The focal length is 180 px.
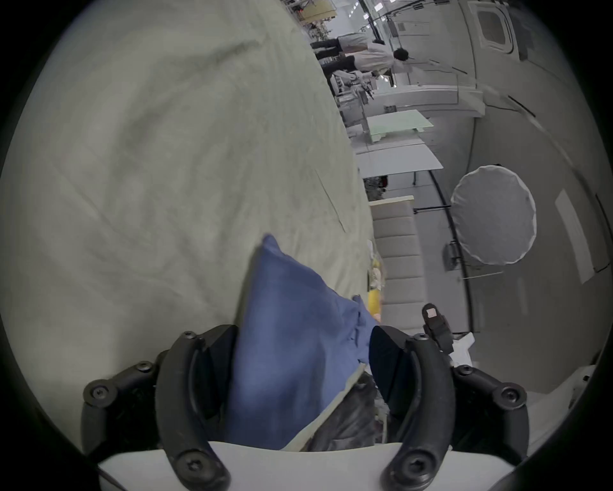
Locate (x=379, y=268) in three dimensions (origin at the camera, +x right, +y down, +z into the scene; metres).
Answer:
(0.423, 0.130, 1.000)

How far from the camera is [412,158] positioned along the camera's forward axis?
2643 millimetres

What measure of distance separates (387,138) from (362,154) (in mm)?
848

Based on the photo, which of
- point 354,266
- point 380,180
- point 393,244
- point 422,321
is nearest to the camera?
point 354,266

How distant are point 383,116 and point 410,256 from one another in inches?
159.47

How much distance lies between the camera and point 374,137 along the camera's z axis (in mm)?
3210

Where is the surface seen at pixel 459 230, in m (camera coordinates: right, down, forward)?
(1.376, -0.141, 1.263)

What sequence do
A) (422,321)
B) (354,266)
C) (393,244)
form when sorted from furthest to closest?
(393,244) > (422,321) > (354,266)

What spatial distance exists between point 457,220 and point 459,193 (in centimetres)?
23.9

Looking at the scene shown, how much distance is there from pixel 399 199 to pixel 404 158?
6.858 ft

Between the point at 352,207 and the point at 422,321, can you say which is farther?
the point at 422,321

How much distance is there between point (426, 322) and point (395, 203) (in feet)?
4.02

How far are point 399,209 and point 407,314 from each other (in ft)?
2.59

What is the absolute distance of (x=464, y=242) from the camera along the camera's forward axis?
1251mm

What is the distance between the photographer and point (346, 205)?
1.357 feet

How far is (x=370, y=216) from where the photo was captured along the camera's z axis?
1.23 metres

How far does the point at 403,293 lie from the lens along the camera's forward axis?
3.405ft

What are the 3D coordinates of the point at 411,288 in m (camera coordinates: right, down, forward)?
(0.671, 0.274, 1.030)

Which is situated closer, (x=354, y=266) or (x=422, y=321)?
(x=354, y=266)

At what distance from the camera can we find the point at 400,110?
4113 mm

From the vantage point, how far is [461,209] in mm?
1183

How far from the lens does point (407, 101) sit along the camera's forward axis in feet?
12.53

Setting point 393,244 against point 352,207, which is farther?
point 393,244
